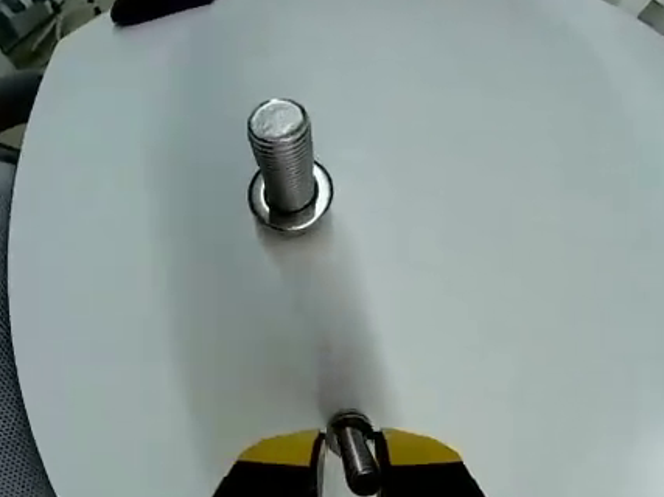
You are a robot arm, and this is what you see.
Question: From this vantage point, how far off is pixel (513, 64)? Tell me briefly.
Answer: Estimated at 189 mm.

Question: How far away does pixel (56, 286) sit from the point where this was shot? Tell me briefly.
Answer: Depth: 134 mm.

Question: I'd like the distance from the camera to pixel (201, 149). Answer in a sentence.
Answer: The camera is 156 mm from pixel (201, 149).

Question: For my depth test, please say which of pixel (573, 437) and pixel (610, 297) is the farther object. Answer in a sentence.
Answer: Pixel (610, 297) sits farther back.

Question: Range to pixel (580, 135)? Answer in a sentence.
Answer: It's 176 mm away.

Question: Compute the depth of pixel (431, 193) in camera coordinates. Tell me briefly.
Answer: 154 mm, roughly.

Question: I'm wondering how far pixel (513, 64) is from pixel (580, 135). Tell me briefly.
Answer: Best guess: 72 mm.

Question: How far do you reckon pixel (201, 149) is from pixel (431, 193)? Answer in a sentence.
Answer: I'd say 120 mm.

